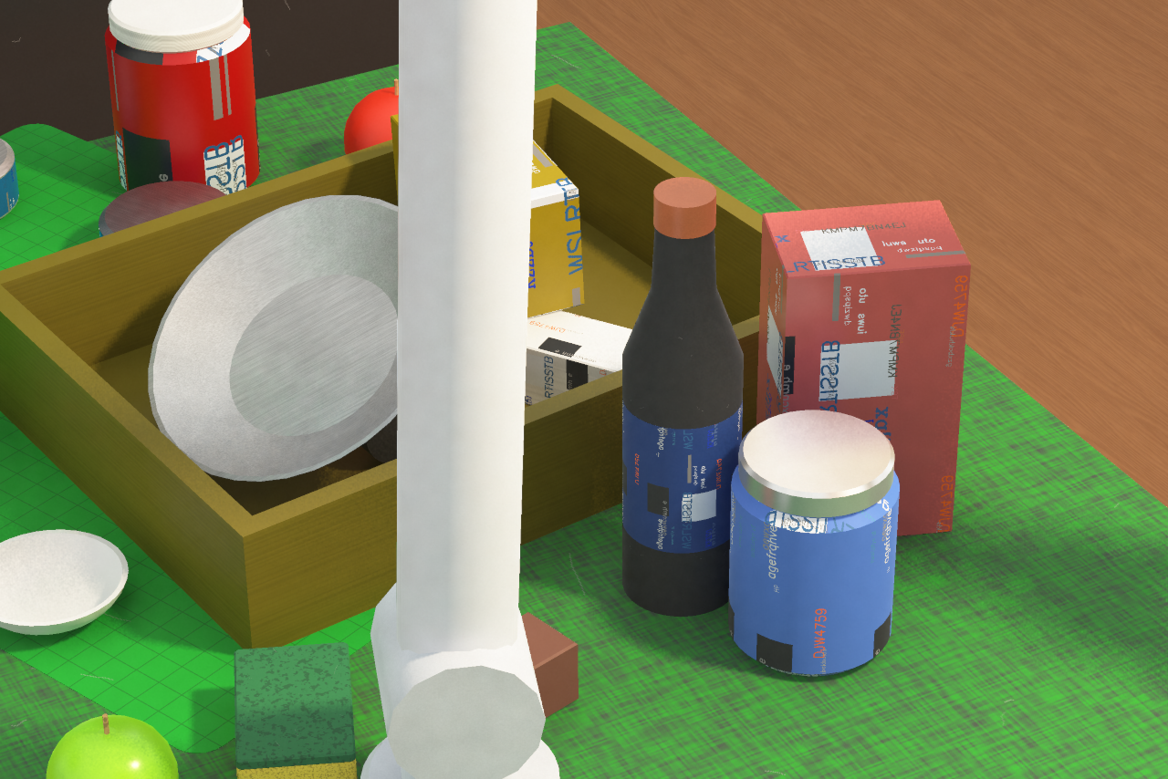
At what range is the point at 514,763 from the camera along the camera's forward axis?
136.2cm

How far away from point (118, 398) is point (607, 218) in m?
0.39

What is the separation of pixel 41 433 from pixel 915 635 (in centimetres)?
49.5

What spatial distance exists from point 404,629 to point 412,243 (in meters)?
0.20

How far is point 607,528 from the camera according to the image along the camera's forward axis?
5.342ft

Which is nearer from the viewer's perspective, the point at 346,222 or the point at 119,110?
the point at 346,222

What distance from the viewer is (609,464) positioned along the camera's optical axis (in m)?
1.63

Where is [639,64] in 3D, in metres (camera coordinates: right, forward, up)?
(0.061, 3.411, 0.362)

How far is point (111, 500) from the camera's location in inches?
64.06

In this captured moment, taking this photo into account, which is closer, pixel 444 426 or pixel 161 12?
pixel 444 426

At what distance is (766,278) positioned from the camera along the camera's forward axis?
1.58m

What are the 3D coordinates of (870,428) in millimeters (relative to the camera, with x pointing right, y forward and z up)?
(141, 1506, -19)

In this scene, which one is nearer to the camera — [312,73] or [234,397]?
[234,397]

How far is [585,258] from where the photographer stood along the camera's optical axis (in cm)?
185.8

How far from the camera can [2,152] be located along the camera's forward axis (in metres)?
1.91

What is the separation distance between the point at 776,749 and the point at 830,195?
1734mm

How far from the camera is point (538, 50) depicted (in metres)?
2.10
